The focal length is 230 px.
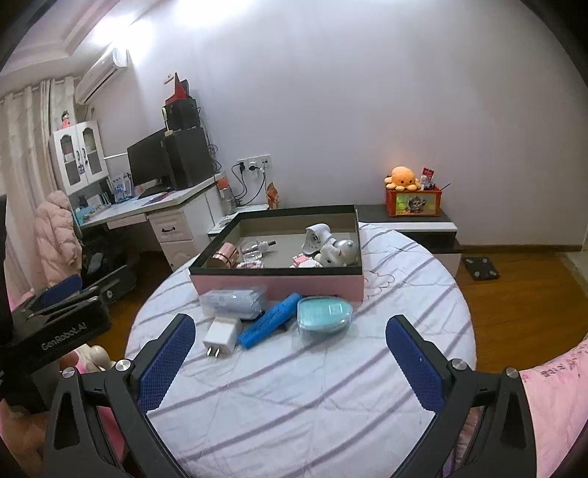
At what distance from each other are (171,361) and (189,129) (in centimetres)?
150.3

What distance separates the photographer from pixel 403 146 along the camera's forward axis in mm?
1236

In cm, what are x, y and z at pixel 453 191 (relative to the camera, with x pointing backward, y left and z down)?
(-126.7, -109.2, -34.0)

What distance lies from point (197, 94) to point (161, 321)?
5.259 feet

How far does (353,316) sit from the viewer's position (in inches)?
11.30

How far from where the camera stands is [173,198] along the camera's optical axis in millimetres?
1133

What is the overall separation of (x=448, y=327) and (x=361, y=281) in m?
0.14

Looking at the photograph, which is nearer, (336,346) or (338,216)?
(336,346)

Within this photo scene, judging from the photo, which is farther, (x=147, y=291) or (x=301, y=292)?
(x=147, y=291)

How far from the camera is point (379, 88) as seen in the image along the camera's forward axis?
1.09m

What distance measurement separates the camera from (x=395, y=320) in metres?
0.10

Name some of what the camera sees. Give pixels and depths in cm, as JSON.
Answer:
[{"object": "teal heart-shaped case", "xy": [323, 316], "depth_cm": 26.4}, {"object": "white charger plug", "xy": [222, 336], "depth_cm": 26.5}, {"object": "blue bar", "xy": [269, 324], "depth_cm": 28.0}]

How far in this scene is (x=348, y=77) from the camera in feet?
3.62

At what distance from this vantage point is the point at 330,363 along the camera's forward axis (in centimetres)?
22.9

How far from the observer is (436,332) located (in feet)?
0.75

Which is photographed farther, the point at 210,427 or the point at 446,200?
the point at 446,200

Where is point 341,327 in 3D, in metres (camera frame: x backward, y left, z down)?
(-0.260, -0.059, 0.107)

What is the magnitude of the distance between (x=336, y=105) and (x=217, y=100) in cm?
79.5
